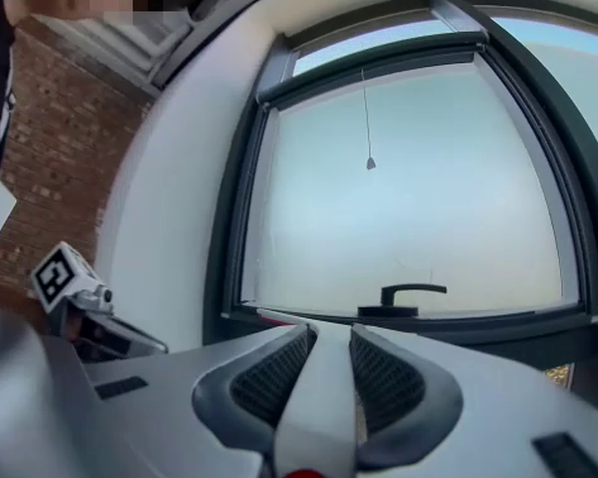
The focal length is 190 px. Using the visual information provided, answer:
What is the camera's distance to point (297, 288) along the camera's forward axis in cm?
49.4

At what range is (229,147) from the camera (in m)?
0.632

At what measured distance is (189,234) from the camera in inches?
20.03

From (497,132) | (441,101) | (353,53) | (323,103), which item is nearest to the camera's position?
(497,132)

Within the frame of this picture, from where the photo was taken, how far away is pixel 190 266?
0.505 m

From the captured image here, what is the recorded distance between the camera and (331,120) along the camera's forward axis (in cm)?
55.8

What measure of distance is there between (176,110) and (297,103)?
0.437 metres

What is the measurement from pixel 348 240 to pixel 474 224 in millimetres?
286

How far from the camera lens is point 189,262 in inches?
19.82

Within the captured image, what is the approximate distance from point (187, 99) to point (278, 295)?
2.165ft

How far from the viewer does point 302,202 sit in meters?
0.545

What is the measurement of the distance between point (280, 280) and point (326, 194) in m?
0.271

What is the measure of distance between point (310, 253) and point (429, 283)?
292 millimetres

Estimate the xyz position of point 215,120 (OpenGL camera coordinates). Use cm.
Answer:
(-29.9, 39.9, -58.0)

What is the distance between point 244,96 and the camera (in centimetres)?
68.4

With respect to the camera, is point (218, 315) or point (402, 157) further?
point (218, 315)

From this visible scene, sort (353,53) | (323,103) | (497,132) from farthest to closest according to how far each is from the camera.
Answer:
(323,103)
(353,53)
(497,132)

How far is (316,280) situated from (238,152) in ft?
1.591

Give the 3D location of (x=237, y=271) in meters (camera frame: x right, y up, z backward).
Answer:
(-0.173, -0.090, -0.530)

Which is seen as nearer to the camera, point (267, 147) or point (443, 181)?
point (443, 181)

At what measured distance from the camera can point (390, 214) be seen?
39.8 cm

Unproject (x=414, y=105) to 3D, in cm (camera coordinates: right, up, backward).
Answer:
(31.6, 38.5, -40.9)

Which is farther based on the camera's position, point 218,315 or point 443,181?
point 218,315
